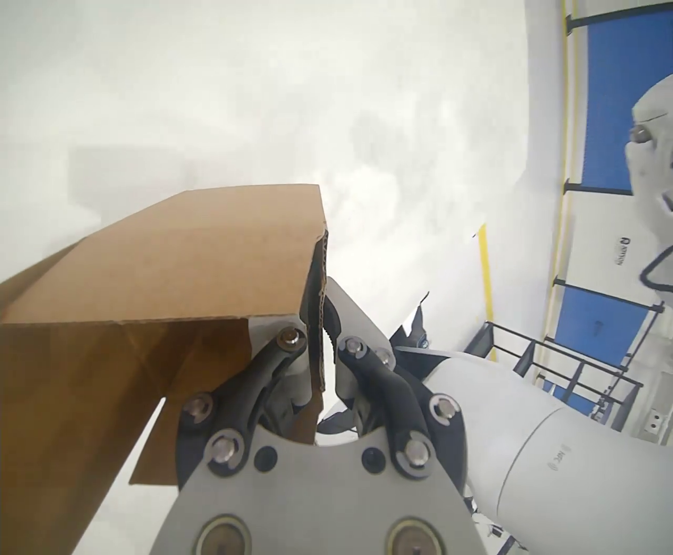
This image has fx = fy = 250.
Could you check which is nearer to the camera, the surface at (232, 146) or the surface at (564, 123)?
The surface at (232, 146) is the nearer one.
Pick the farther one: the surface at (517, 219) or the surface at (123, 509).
The surface at (517, 219) is deeper.
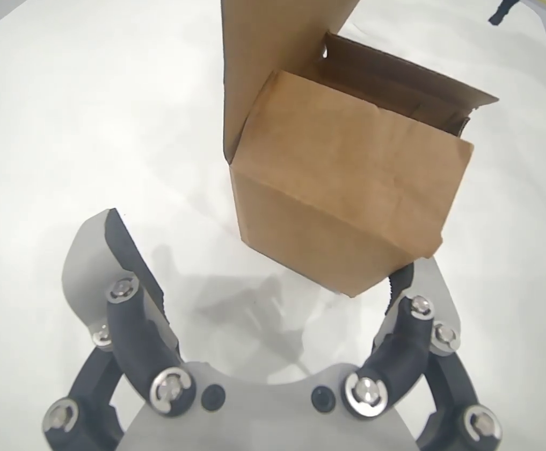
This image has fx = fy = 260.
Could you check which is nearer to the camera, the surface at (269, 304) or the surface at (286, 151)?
The surface at (286, 151) is the nearer one.
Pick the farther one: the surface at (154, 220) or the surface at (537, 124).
The surface at (537, 124) is deeper.
